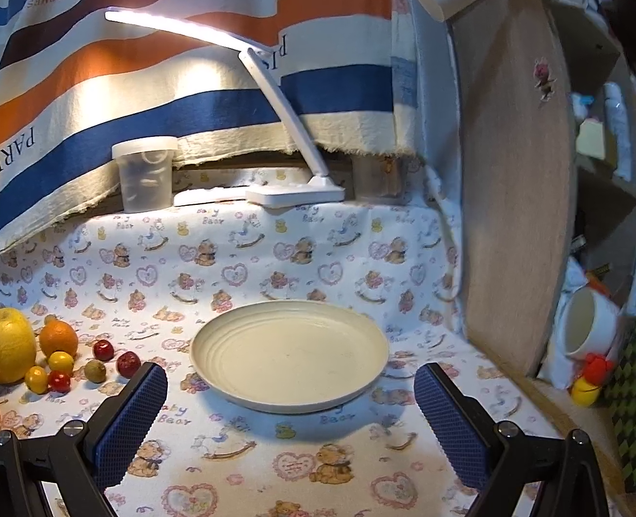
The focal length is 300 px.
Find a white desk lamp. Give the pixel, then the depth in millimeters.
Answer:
(296, 191), 387 millimeters

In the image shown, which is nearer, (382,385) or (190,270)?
(382,385)

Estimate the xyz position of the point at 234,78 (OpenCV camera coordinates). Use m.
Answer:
(-0.122, -0.283, 0.390)

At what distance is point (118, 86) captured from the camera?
33.2cm

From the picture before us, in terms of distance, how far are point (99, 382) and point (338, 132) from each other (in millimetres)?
401

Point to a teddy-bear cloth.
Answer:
(291, 494)

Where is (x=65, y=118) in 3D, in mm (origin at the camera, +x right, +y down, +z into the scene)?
(-349, -211, 273)

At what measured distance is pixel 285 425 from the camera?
20.2 centimetres

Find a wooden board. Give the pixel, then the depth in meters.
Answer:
[514,184], 0.291 meters

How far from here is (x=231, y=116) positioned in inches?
16.12

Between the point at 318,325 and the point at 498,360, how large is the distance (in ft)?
0.769

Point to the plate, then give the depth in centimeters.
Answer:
(288, 356), 29.0 centimeters

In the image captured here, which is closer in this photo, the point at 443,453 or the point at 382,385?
the point at 443,453

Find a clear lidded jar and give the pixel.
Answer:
[145, 172]

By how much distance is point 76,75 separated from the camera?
259 mm

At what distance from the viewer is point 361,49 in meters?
0.305

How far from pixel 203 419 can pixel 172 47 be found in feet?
1.653

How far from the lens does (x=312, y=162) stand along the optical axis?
42.5cm

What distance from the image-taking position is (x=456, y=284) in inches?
15.40

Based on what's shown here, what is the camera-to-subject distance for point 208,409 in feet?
0.695

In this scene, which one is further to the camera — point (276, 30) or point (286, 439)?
point (276, 30)

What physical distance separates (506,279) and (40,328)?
0.643 meters
